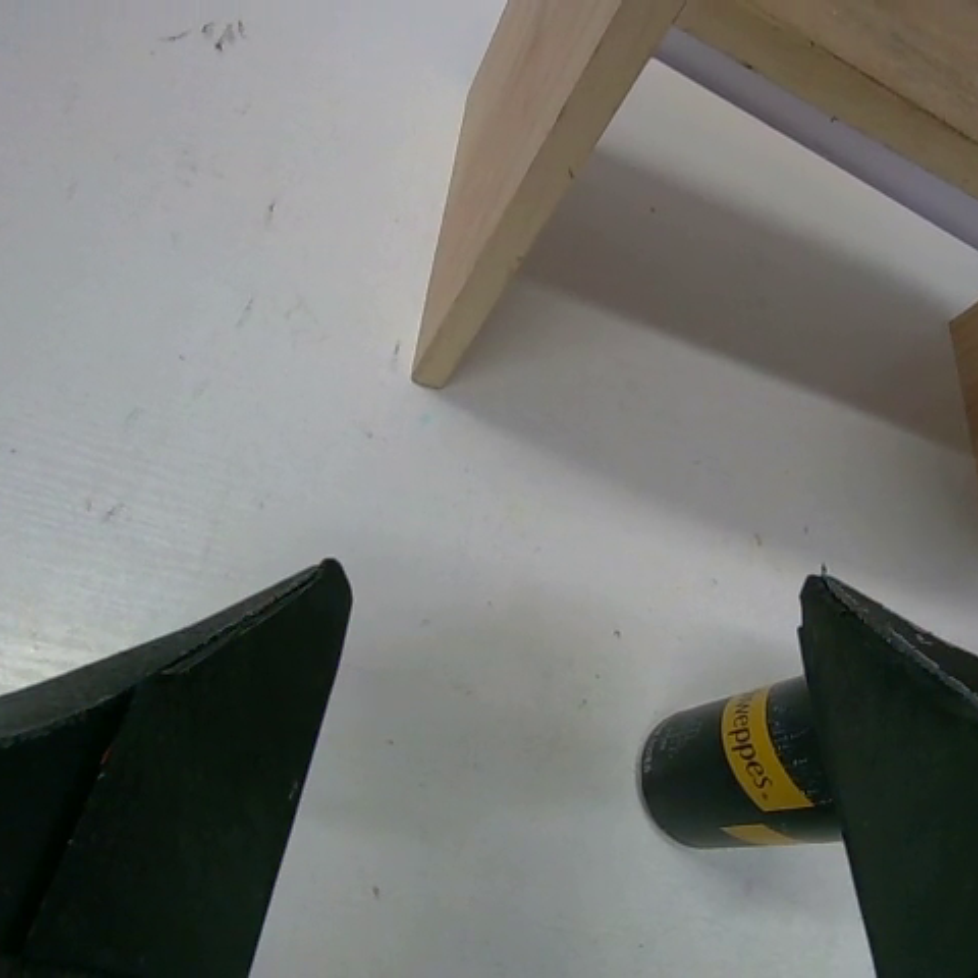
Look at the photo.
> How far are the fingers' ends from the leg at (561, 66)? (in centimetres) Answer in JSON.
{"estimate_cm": 17.9}
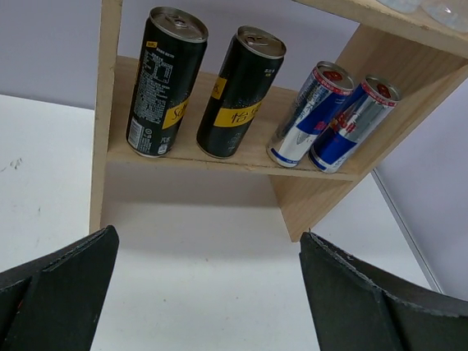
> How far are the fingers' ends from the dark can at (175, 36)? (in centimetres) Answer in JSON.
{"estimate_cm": 19.6}
